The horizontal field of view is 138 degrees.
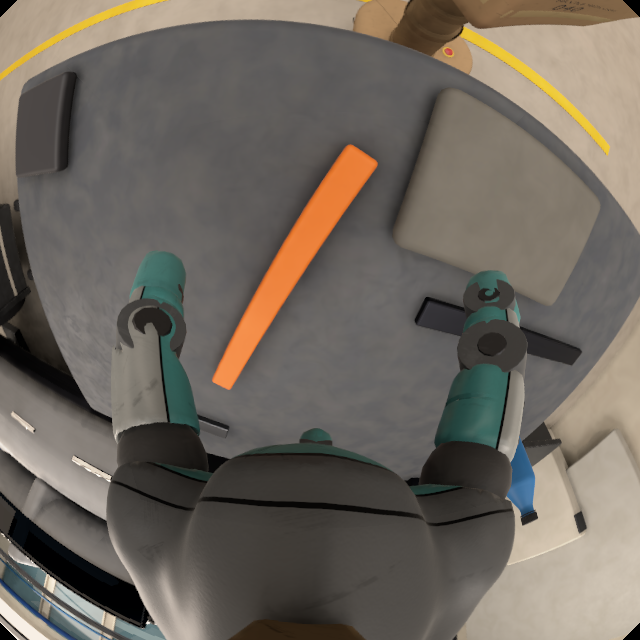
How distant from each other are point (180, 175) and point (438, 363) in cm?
37.9

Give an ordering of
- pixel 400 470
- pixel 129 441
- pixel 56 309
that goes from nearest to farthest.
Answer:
1. pixel 129 441
2. pixel 56 309
3. pixel 400 470

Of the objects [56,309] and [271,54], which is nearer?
[271,54]

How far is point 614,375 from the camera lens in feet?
5.38

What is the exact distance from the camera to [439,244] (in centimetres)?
21.3

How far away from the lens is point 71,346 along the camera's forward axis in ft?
1.18

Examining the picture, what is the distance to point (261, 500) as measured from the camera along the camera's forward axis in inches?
0.99

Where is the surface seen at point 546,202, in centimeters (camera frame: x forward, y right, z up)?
(17.4, 22.1, 11.5)

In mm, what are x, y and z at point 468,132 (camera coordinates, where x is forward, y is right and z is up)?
(153, 120, 152)

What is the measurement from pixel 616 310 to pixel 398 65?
522mm

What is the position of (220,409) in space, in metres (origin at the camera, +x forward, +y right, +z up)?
(0.415, -0.170, -0.153)

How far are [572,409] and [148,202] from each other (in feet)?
13.57

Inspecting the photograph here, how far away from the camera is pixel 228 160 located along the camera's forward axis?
20.2 centimetres

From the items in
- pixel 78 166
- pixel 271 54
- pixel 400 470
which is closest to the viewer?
pixel 271 54

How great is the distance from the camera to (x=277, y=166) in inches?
8.12

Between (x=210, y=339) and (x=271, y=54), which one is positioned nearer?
(x=271, y=54)

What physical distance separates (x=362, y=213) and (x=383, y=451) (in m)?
0.45

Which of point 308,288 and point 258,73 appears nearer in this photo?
point 258,73

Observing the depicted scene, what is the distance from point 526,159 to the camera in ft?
0.51

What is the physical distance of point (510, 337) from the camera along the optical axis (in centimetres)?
6.5

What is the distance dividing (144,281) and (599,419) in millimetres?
3901

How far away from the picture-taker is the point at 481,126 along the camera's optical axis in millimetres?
148
